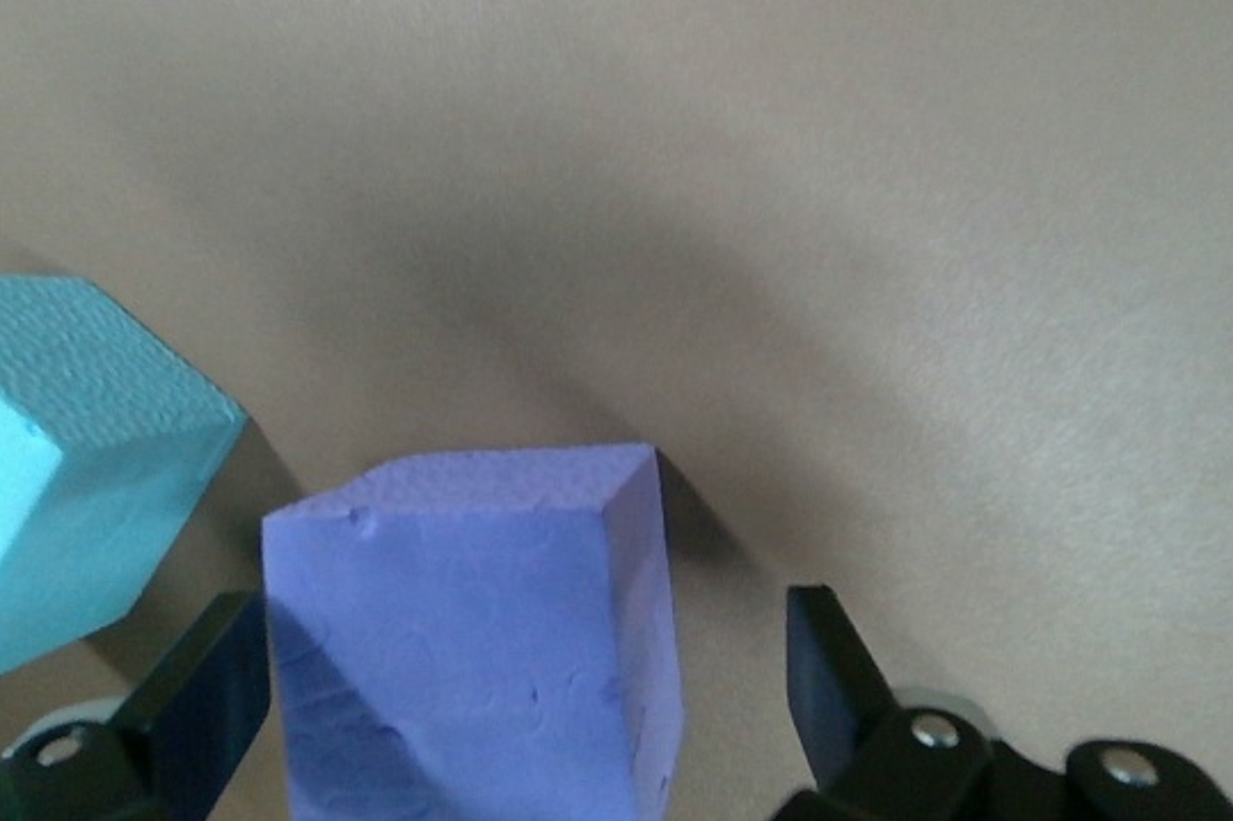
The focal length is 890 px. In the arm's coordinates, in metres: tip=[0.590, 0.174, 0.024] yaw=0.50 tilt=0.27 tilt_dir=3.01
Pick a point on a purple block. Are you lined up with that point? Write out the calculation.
Purple block: at (467, 632)
Spot straight below the gripper: (528, 602)
Error right in the image ≈ 0.001 m
Error up in the image ≈ 0.006 m (measured in the arm's xy plane; from this camera angle, the point appears below the landing spot)
Image right, in the arm's axes = (cos(yaw), sin(yaw)) = (cos(0.50), sin(0.50)) = (0.878, 0.479)
Image up, in the arm's axes = (-sin(yaw), cos(yaw)) = (-0.479, 0.878)
Move = error right × image right + error up × image up = 0.001 × (0.878, 0.479) + 0.006 × (-0.479, 0.878) = (-0.002, 0.006) m
Target = tip + move = (0.590, 0.174) + (-0.002, 0.006) = (0.588, 0.180) m
Length of the move = √((-0.002)² + 0.006²) = 0.006 m
Lined up (within 0.02 m)? 0.006 < 0.02, so yes
